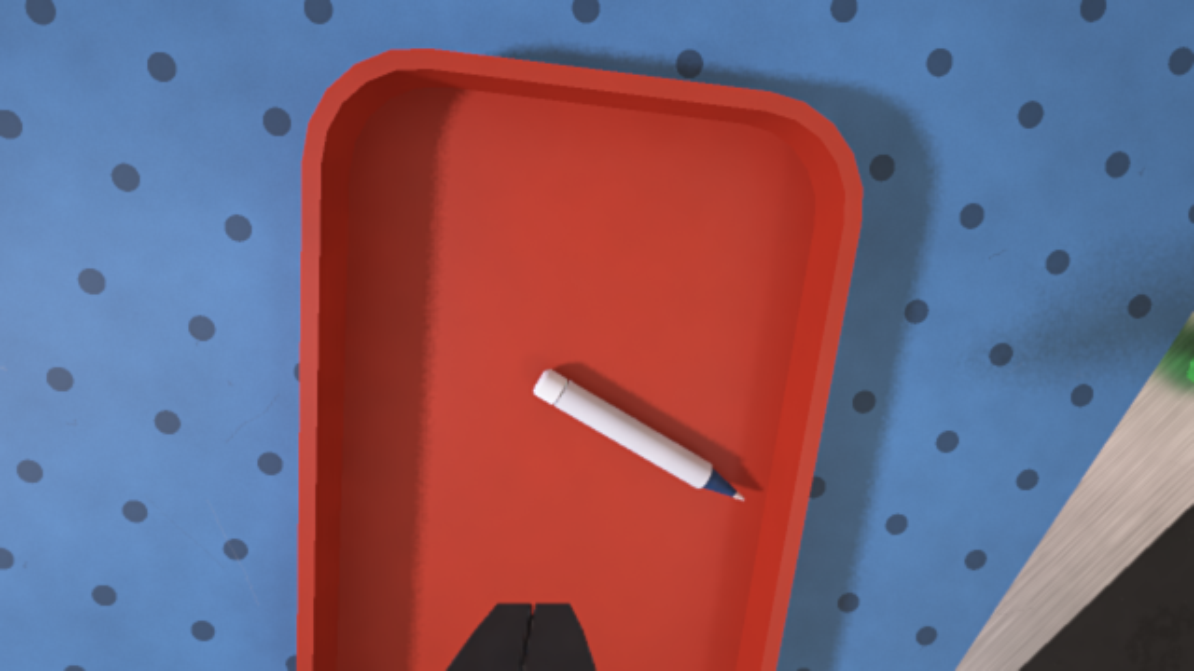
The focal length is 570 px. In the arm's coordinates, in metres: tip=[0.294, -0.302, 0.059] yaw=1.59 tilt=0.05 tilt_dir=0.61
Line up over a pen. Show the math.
Pen: pixel (631, 433)
Spot straight below the gripper: (552, 426)
Error right in the image ≈ 0.028 m
Error up in the image ≈ 0.001 m
Image right, in the arm's axes = (cos(yaw), sin(yaw)) = (cos(1.59), sin(1.59)) = (-0.019, 1.000)
Image up, in the arm's axes = (-sin(yaw), cos(yaw)) = (-1.000, -0.019)
Move = error right × image right + error up × image up = 0.028 × (-0.019, 1.000) + 0.001 × (-1.000, -0.019) = (-0.002, 0.028) m
Goal = tip + move = (0.294, -0.302) + (-0.002, 0.028) = (0.292, -0.274) m
Length of the move = √((-0.002)² + 0.028²) = 0.028 m
Lined up before moving (within 0.02 m)? 0.028 ≥ 0.02, so no
